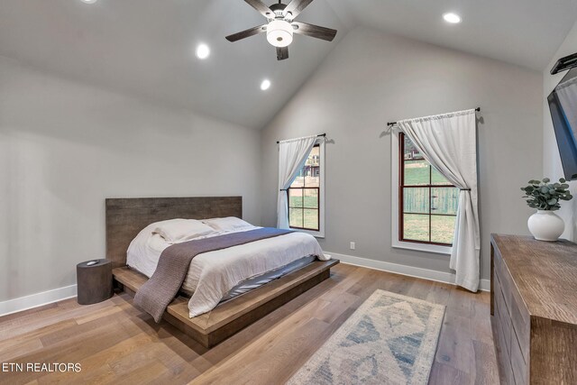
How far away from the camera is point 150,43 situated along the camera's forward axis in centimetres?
296

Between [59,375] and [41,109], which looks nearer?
[59,375]

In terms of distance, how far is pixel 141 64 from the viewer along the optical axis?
3145 millimetres

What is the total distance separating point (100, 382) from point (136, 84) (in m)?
3.33

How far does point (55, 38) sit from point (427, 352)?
15.0 feet

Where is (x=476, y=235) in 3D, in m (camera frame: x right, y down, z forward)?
(2.32, 0.53, 3.05)

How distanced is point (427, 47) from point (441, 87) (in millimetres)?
614

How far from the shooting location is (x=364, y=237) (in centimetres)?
401

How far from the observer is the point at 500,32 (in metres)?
2.44

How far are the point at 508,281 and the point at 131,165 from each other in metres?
4.07

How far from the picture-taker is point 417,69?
352cm

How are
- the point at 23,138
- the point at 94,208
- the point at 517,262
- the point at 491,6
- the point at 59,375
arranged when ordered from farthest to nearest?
the point at 94,208, the point at 23,138, the point at 491,6, the point at 59,375, the point at 517,262

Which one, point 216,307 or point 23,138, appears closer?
point 216,307

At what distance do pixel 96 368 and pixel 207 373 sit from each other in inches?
32.3

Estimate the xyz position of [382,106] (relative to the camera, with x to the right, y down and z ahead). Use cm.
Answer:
(146, -133, 382)

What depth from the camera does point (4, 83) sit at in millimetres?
2539

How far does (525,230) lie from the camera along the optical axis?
2893mm

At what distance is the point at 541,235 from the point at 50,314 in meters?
4.59

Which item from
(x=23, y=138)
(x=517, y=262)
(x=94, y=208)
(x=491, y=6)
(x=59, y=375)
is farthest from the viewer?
(x=94, y=208)

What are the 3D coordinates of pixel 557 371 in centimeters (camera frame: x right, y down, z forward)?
(84, 56, 77)

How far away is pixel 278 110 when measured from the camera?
16.7ft

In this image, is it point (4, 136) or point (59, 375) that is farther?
point (4, 136)

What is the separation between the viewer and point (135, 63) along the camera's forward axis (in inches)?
122
